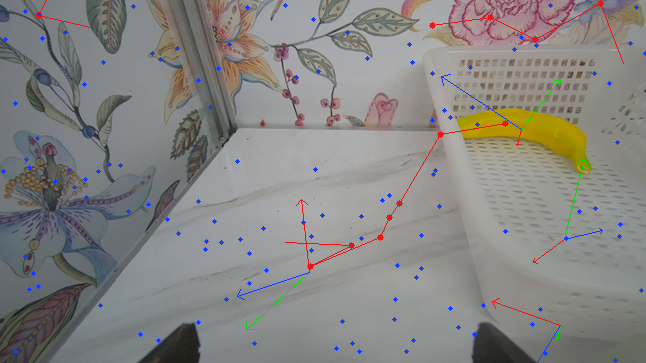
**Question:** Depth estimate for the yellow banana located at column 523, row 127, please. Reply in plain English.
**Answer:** The z-distance from the camera to the yellow banana located at column 523, row 127 is 14.3in.

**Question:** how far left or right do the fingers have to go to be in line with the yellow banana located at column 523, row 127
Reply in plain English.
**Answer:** To be in line with the yellow banana located at column 523, row 127, the fingertips should slide 9.6in to the right.

